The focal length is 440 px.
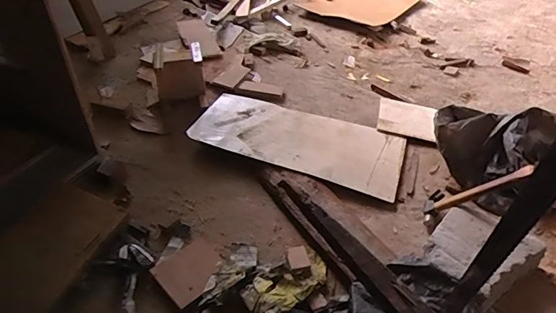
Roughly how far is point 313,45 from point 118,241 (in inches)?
42.94

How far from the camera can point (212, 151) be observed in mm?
1159

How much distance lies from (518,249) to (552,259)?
0.456 feet

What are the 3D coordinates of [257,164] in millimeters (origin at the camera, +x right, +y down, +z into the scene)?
(-52, 19, 1106)

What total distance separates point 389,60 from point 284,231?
3.075ft

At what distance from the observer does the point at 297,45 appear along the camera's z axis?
1.635 m

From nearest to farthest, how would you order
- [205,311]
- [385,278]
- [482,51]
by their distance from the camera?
[385,278], [205,311], [482,51]

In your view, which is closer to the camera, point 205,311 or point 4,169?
point 205,311

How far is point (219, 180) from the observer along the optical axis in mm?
1089

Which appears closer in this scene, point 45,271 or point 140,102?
point 45,271

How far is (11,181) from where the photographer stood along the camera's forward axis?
102.5 cm

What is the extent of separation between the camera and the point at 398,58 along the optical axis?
65.13 inches

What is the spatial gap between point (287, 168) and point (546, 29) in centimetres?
150.5

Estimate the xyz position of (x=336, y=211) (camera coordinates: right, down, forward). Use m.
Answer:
(0.131, 0.123, 0.972)

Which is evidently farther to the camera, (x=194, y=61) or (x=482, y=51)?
(x=482, y=51)

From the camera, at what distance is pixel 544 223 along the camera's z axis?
99.0 centimetres

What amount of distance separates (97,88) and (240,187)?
22.83 inches

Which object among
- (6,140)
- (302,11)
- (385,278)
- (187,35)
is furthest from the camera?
(302,11)

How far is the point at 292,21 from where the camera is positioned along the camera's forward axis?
1.864 meters

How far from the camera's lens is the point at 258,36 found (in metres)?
1.625

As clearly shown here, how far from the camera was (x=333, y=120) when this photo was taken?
125.6 cm

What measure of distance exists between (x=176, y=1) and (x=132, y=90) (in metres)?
0.676

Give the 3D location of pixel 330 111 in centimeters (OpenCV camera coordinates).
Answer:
(15.7, -13.5, 131.0)
